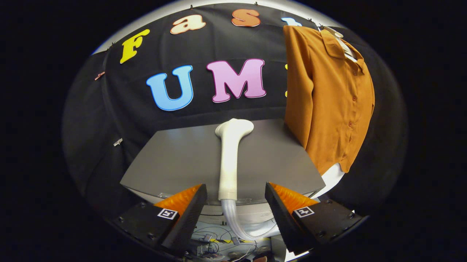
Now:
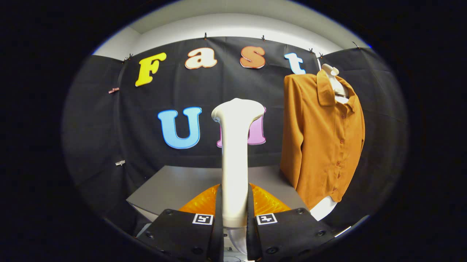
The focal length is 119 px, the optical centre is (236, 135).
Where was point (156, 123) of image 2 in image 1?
[146, 90]
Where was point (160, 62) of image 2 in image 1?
[144, 36]
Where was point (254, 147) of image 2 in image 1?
[253, 101]
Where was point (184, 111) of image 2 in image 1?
[174, 71]
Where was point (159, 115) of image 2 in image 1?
[147, 81]
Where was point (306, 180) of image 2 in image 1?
[317, 139]
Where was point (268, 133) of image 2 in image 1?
[268, 87]
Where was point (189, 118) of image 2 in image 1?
[180, 77]
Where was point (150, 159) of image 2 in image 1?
[146, 129]
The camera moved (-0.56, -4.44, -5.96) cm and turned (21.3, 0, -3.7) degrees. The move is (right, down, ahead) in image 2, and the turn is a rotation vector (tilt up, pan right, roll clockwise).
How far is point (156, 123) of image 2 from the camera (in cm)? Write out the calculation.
In image 1: (146, 90)
Lens distortion: too large to triangulate
Depth ≈ 70.1 cm
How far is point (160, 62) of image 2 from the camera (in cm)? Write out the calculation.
In image 1: (144, 36)
Lens distortion: too large to triangulate
Depth ≈ 58.8 cm
